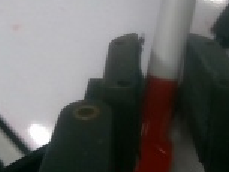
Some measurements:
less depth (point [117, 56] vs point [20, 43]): point [117, 56]
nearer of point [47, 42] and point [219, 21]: point [219, 21]
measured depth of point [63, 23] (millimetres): 144
